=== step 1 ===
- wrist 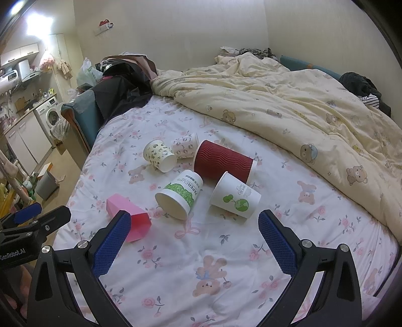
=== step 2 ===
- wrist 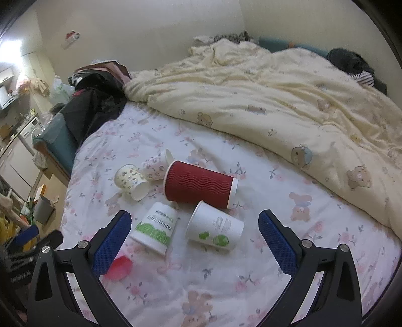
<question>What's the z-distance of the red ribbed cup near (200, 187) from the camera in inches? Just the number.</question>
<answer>10.7</answer>
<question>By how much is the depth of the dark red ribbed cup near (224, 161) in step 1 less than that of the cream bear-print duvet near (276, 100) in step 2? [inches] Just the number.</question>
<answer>2.9</answer>
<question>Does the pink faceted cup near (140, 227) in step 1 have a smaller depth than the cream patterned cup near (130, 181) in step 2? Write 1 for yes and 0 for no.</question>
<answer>1</answer>
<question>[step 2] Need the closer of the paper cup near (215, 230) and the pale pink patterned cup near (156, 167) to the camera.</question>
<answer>paper cup</answer>
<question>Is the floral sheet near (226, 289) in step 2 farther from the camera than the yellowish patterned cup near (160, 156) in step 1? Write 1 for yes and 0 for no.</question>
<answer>0</answer>
